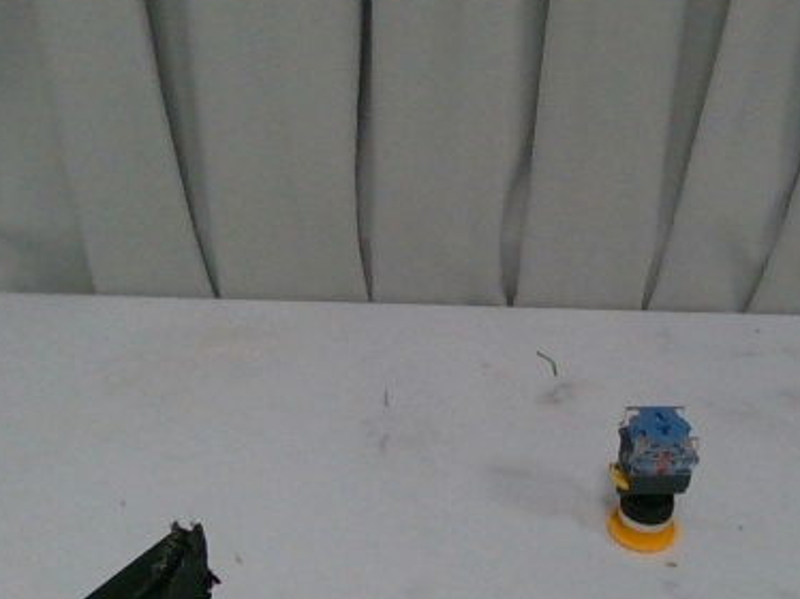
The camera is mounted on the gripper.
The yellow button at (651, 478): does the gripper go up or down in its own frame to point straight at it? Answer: down
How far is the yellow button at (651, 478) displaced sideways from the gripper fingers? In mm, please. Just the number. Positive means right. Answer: 86
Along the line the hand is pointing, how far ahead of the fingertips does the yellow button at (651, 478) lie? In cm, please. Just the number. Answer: 27.3
